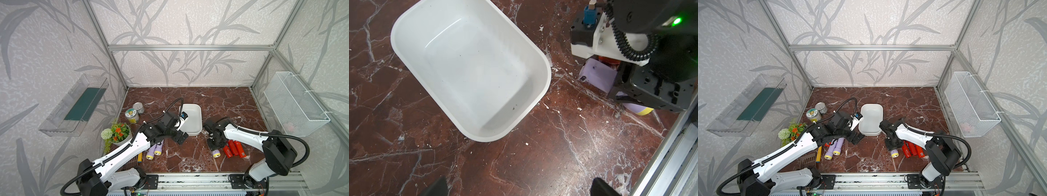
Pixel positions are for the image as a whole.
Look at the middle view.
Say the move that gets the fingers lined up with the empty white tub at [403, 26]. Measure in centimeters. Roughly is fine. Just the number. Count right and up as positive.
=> (-19, +8)
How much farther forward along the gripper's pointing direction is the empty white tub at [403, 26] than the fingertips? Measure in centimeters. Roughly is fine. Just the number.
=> 21
